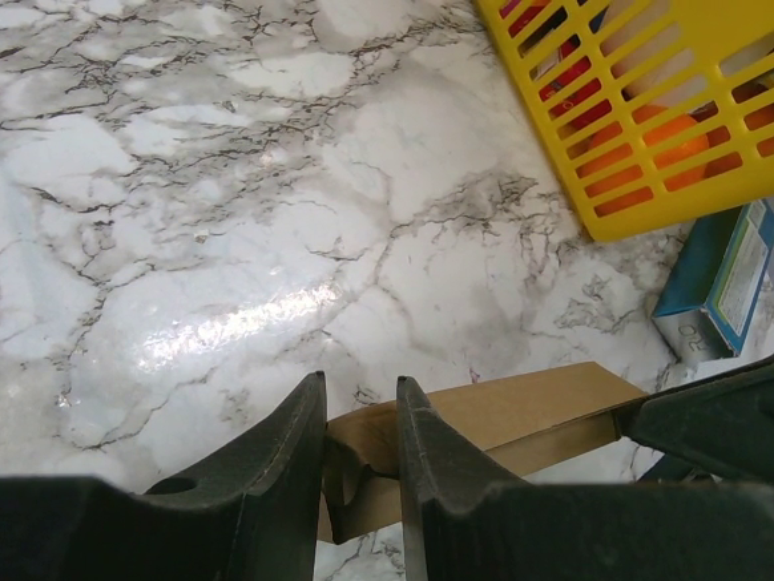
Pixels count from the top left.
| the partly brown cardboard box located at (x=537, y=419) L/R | Right. |
